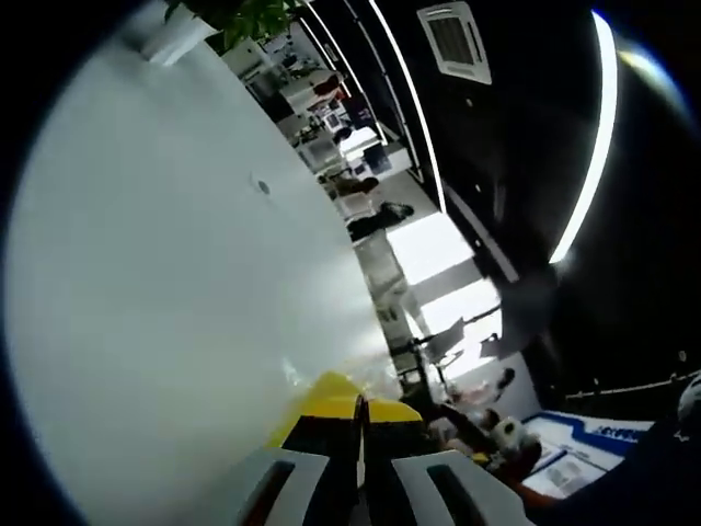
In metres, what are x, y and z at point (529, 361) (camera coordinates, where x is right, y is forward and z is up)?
(3.233, 3.461, -1.444)

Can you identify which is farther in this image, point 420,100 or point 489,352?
point 420,100

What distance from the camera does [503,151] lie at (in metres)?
2.356

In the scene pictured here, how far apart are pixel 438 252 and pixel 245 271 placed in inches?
210.45

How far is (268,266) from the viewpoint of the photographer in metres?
0.358

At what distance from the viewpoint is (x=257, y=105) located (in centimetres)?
63.5

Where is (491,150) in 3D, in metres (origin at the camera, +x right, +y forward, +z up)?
(1.902, 2.602, 2.000)

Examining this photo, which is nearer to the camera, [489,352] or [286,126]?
[489,352]

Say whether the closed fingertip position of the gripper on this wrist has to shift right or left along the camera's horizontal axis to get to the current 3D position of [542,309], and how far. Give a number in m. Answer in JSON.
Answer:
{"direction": "right", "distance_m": 0.906}

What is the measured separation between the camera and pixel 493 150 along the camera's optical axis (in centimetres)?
255.2

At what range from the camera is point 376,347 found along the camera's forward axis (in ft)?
2.468

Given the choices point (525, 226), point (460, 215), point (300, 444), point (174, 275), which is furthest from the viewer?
point (460, 215)

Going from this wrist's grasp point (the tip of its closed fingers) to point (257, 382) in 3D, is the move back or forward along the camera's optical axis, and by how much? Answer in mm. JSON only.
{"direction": "forward", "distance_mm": 103}

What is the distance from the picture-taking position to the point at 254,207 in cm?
38.4

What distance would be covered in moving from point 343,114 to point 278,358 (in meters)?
3.398

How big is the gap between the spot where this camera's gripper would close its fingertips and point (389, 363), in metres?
0.741

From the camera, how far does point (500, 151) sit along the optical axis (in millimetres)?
2423

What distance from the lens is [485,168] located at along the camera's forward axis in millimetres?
3030

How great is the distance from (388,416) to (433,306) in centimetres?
490.0

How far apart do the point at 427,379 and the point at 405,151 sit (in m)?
6.297

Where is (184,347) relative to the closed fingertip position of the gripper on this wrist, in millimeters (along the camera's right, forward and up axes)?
(-156, 32, -4)

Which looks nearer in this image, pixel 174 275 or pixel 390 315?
pixel 174 275

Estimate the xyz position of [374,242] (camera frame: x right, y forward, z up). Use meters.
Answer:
(0.078, 1.525, 0.289)

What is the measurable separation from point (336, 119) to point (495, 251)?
350.5cm

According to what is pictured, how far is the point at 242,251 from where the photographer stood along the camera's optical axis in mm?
305

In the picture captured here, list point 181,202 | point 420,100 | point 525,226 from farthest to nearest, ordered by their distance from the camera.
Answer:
point 420,100 → point 525,226 → point 181,202

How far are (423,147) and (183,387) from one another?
617.3 cm
